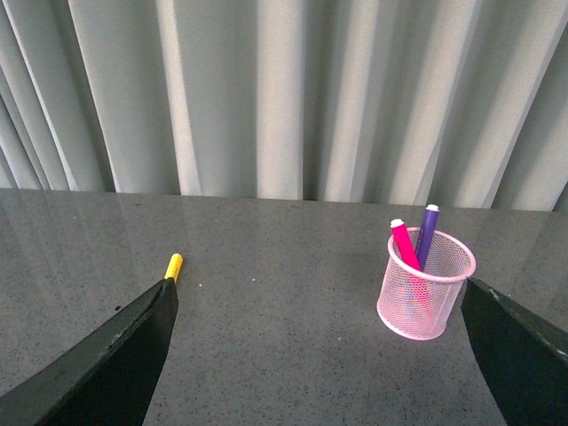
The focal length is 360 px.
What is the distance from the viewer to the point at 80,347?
0.230 ft

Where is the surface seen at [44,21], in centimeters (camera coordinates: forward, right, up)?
(51.8, -35.2, 29.0)

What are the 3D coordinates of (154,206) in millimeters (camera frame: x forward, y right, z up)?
(632, -230, 21)

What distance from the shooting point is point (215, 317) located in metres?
0.41

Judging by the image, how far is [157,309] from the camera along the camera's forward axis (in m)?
0.09

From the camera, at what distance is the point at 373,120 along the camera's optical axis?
23.47 inches

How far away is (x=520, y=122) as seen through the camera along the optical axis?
1.868 feet

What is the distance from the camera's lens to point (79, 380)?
0.203 ft

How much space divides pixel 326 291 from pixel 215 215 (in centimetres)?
25.2

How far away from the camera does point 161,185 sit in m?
0.69

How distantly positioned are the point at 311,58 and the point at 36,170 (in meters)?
0.53

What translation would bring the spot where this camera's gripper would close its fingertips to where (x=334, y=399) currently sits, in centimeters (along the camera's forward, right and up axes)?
(22.9, 3.8, -14.9)

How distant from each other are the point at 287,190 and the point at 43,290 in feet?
1.33

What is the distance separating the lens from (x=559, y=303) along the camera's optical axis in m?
0.46

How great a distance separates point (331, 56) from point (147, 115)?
32.6cm

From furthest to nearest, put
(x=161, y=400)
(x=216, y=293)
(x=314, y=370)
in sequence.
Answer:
1. (x=216, y=293)
2. (x=314, y=370)
3. (x=161, y=400)

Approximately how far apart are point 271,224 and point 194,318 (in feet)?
0.75

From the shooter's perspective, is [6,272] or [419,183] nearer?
[6,272]

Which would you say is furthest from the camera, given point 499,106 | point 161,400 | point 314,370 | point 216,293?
point 499,106

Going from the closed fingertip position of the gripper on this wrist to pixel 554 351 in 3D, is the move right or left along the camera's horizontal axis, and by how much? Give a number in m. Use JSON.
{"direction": "right", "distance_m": 0.045}

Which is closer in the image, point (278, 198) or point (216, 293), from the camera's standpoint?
point (216, 293)

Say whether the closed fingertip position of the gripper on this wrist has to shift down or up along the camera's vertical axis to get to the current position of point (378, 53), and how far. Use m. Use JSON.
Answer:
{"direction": "up", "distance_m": 0.270}

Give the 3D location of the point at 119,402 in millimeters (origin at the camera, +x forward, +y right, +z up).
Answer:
(72, -34, -38)

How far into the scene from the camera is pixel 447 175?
675 millimetres

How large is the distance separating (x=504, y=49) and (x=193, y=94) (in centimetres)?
48.8

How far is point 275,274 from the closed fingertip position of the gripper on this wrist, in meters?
0.38

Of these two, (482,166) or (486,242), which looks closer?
(486,242)
